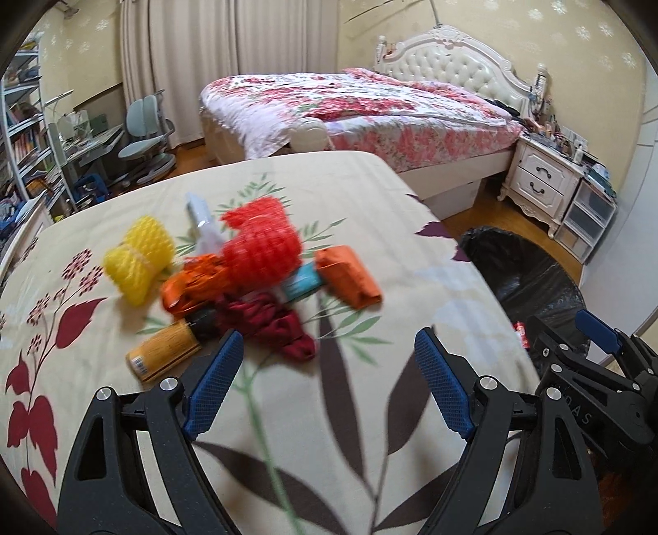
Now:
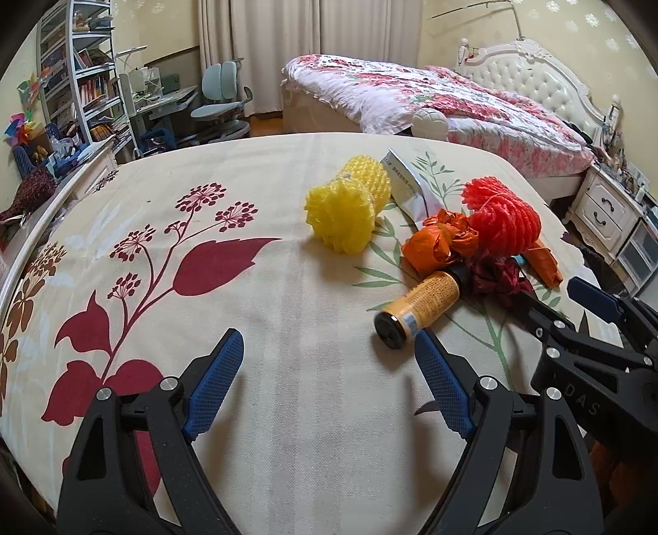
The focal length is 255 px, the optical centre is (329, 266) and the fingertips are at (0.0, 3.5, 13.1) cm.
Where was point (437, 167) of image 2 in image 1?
[265, 189]
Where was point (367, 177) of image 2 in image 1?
[137, 239]
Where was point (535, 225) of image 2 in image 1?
[282, 248]
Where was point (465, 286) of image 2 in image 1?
[209, 328]
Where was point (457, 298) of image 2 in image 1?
[195, 343]
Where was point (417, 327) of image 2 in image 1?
[145, 371]
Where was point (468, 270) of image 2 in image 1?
[213, 312]
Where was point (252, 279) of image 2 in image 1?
[88, 333]
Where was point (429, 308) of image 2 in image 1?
[154, 354]
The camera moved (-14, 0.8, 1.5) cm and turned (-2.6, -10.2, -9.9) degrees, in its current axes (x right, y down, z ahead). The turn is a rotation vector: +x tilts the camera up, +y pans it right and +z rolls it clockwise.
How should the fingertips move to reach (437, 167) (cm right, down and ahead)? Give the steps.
Same point in image 1: (265, 189)
Lens distortion: too large to triangulate
Depth by eye ≈ 27.8 cm
Right of the camera ≈ 13.3 cm
Down from the camera ≈ -12.1 cm
From the fingertips = (right, down, depth) − fingertips = (13.3, -12.1, 27.8) − (0.0, 3.5, 13.1) = (13.3, -15.6, 14.7) cm
Would the fingertips close on that exact spot? no
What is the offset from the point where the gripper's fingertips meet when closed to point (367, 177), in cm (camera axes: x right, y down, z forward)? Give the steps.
Same point in image 1: (137, 239)
Lens distortion: too large to triangulate
Depth by eye ≈ 16.5 cm
Right of the camera ≈ 2.5 cm
Down from the camera ≈ -6.0 cm
From the fingertips = (right, down, depth) − fingertips = (2.5, -6.0, 16.5) − (0.0, 3.5, 13.1) = (2.5, -9.5, 3.4) cm
Would the fingertips close on that exact spot? no
